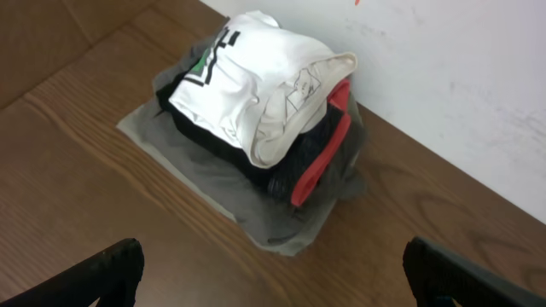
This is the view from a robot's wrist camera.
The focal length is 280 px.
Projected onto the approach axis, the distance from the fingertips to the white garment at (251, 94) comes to 284 mm.
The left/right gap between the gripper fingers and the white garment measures 31 mm to the left.
